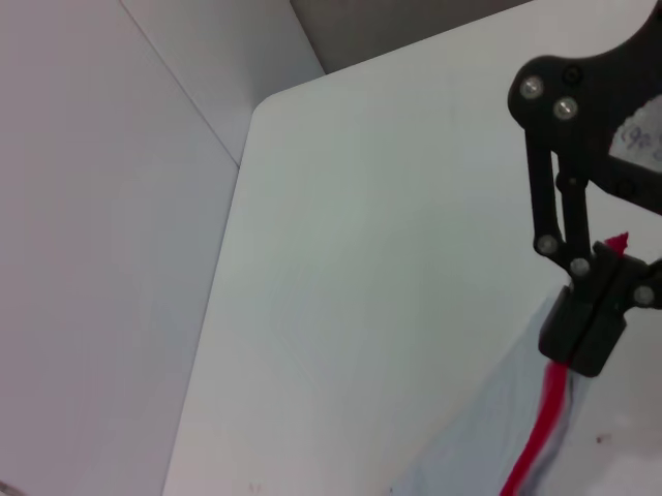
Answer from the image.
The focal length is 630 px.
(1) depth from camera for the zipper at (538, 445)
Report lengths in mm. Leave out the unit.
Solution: 368
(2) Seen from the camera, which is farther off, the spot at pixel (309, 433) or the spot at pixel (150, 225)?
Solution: spot at pixel (150, 225)
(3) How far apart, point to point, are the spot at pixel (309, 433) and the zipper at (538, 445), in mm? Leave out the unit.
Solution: 154
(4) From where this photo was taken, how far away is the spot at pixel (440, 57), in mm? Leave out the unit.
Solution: 654
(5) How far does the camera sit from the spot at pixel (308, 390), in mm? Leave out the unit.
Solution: 465
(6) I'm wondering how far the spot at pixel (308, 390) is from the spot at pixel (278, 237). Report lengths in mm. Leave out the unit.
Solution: 174
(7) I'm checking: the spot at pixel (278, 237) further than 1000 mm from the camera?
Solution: no
